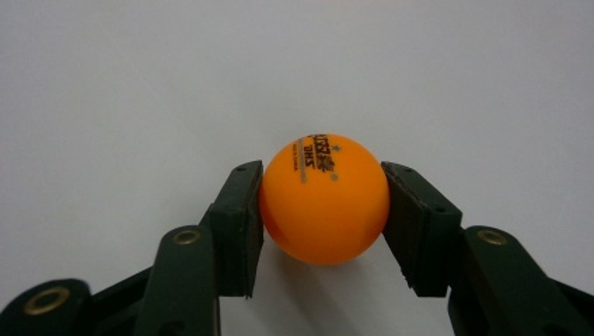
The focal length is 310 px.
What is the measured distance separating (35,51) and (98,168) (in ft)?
0.236

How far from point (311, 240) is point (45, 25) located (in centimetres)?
17.5

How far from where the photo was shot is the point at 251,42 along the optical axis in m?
0.162

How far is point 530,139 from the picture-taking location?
0.161 m

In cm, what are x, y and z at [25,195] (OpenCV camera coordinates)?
(-10.7, 1.1, 11.9)

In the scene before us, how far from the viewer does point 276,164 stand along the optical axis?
2.90 inches

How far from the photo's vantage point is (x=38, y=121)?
13.1 cm

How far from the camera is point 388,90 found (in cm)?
16.1

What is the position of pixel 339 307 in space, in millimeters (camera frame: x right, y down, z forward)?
(17, 54, 118)

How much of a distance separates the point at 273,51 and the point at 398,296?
0.132 meters

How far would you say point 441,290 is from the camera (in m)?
0.072

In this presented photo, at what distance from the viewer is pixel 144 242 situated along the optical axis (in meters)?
0.118

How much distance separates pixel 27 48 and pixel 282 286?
0.532ft

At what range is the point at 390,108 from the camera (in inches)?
6.18

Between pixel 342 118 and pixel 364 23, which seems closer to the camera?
pixel 342 118

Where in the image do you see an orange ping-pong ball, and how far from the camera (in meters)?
(322, 198), 0.064 meters

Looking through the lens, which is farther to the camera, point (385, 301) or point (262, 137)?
point (262, 137)

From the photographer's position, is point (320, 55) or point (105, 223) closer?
point (105, 223)
